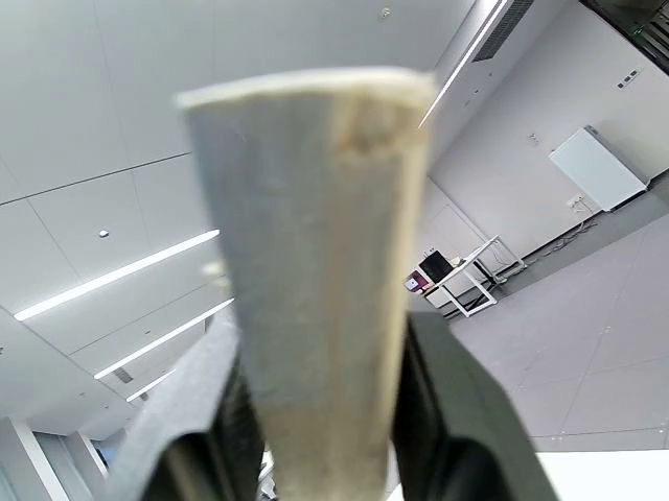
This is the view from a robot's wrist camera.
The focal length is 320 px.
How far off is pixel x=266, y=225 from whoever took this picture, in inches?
2 in.

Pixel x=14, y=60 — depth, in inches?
49 in.

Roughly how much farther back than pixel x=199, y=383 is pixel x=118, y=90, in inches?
60 in.

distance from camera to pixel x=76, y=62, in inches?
55 in.

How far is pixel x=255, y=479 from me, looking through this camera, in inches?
3 in.

